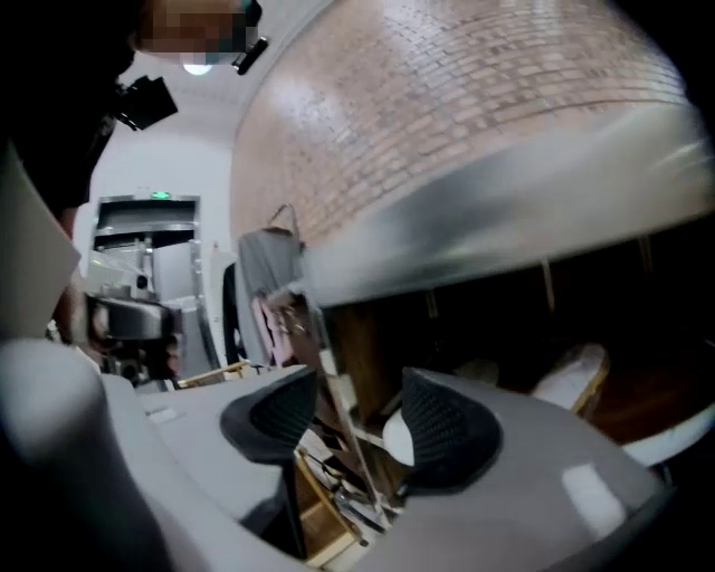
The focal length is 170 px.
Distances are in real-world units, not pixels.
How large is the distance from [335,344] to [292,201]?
1167 mm

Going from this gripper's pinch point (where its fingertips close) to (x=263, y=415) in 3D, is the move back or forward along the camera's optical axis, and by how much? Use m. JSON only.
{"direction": "back", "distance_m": 0.060}

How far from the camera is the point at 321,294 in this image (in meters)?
0.22

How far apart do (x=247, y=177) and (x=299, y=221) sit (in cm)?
158.7

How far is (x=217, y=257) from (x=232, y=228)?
2.934 feet

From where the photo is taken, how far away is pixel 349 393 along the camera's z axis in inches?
9.39

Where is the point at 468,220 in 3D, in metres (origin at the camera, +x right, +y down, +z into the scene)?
(0.073, -0.045, 0.098)

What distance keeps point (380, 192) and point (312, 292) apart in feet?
1.97

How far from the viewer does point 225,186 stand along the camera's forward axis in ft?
7.66

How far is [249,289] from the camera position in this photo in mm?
558

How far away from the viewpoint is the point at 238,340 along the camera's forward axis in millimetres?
858

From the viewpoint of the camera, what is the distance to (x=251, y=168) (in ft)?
5.25

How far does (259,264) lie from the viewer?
2.065 ft

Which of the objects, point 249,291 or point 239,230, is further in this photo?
point 239,230

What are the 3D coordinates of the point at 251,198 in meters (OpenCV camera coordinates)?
(-1.242, -1.027, 1.611)

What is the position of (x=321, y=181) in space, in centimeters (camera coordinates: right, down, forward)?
(-22.4, -60.9, 86.3)

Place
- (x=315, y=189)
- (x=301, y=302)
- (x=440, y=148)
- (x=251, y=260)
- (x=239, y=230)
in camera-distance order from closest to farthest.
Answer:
1. (x=301, y=302)
2. (x=440, y=148)
3. (x=251, y=260)
4. (x=315, y=189)
5. (x=239, y=230)

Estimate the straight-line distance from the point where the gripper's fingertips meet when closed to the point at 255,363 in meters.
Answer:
0.57

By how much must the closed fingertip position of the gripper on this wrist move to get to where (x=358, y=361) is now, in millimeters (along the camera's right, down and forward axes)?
(3, 69, 160)

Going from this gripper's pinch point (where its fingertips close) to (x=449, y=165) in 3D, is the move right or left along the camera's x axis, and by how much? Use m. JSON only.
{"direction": "right", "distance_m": 0.313}

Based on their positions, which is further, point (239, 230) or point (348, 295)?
point (239, 230)

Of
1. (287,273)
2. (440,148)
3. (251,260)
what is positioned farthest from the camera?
(287,273)

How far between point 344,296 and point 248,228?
2138 mm

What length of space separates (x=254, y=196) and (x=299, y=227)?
112.9 centimetres

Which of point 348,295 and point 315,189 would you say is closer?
point 348,295

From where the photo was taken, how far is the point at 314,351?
311 mm

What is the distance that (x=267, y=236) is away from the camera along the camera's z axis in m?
0.69
